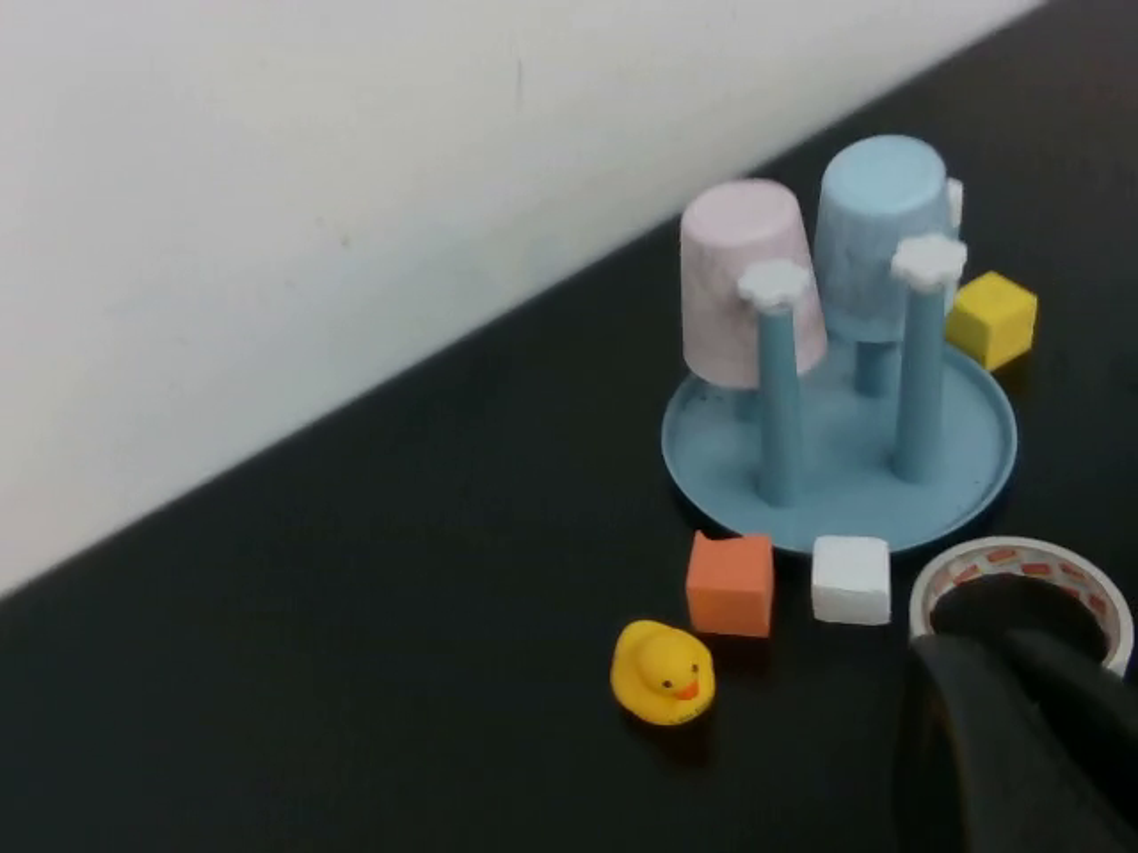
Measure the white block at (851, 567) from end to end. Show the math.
True size ≈ 4.1 cm
Opposite edges: (851, 537), (851, 622)
Apparent size = 622 − 537 = 85 px
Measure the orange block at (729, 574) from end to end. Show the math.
True size ≈ 4.5 cm
Opposite edges: (728, 632), (731, 538)
Apparent size = √((731 − 728)² + (632 − 538)²) = 94 px
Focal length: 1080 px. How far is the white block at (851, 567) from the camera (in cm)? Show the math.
Distance = focal length × true size / apparent size = 1080 × 4.1 / 85 = 52.1 cm
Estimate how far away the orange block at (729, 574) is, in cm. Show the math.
Distance = focal length × true size / apparent size = 1080 × 4.5 / 94 = 51.7 cm
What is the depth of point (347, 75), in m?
0.634
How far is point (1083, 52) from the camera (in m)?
0.932
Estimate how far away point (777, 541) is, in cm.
56.8
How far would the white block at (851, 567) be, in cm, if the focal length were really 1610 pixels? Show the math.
Distance = focal length × true size / apparent size = 1610 × 4.1 / 85 = 77.7 cm
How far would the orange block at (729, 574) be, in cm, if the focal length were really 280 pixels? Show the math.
Distance = focal length × true size / apparent size = 280 × 4.5 / 94 = 13.4 cm
